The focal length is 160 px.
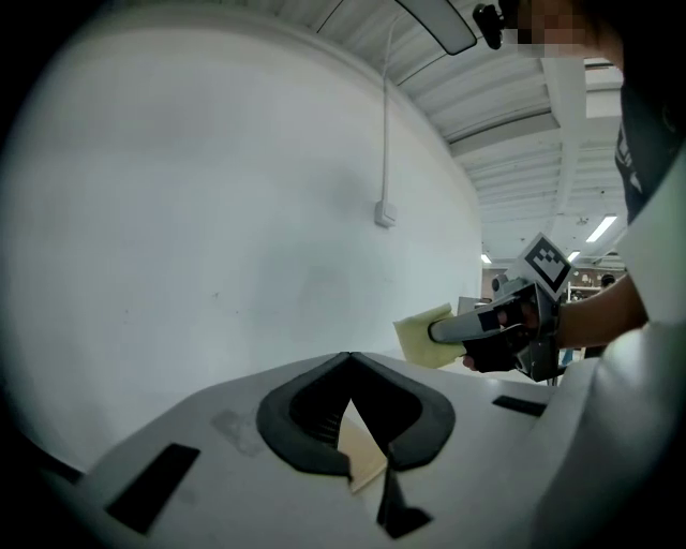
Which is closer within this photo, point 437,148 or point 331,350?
point 331,350

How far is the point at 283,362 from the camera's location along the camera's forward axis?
16.52 inches

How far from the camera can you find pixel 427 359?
0.16 meters

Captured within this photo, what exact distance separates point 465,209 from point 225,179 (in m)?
1.88

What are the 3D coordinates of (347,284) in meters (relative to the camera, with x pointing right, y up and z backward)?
(0.005, -0.037, -0.547)

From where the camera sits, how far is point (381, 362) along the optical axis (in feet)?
0.30

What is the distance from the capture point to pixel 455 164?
4.232ft

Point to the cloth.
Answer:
[417,335]

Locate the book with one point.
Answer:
(358, 450)

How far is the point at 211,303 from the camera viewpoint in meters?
0.32

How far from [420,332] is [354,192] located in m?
0.54

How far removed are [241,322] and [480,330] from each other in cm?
47.2

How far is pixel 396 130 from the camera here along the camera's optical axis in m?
0.73

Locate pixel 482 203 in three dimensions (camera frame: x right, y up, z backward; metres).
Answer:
(2.218, 1.151, -2.048)

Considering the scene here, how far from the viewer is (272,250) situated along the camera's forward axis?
40.9cm

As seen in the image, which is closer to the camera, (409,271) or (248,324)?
(248,324)

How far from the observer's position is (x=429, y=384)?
0.202ft

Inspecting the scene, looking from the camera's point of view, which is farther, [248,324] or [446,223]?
[446,223]

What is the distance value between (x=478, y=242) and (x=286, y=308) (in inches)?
86.57
